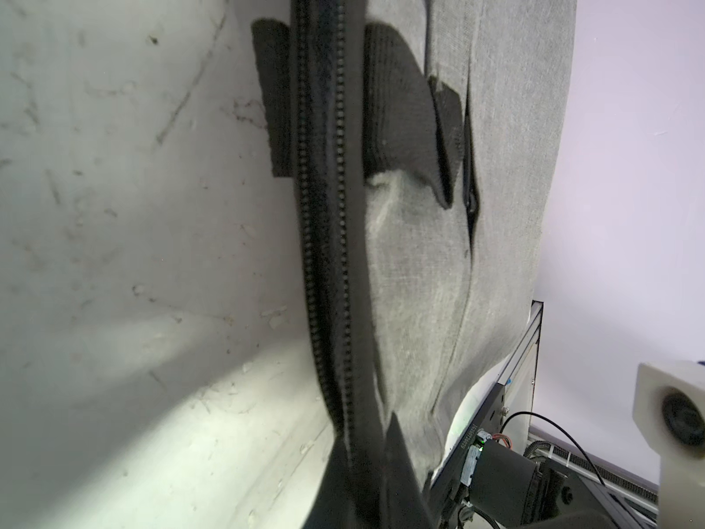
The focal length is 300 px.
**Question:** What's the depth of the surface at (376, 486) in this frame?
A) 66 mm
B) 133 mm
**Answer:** A

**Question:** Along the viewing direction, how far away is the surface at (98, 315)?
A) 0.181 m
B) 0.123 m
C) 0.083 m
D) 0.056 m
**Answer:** C

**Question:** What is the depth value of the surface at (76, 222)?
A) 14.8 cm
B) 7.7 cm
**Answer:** B

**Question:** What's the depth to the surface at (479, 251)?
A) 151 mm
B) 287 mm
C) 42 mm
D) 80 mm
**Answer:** A

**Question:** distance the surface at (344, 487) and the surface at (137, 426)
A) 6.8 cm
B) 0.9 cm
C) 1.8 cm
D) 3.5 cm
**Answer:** A

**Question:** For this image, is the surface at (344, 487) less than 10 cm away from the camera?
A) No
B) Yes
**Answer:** B

